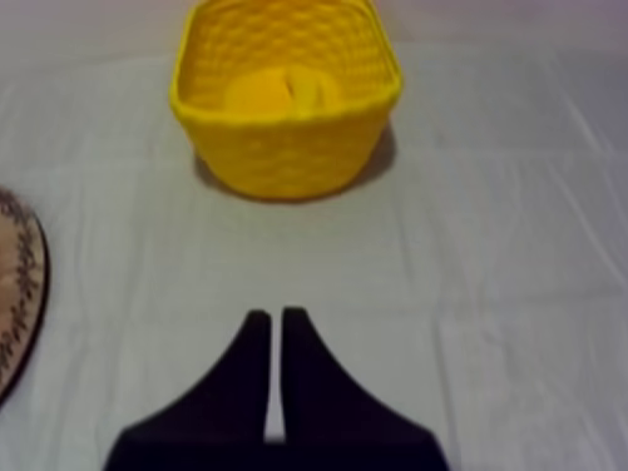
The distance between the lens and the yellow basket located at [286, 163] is 36.9 cm.
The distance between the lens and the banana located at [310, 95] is 49.8 cm.
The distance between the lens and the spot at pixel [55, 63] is 55.1 cm.
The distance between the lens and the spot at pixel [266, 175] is 38.3 cm.
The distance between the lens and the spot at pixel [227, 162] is 37.4 cm.
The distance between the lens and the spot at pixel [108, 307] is 35.8 cm.
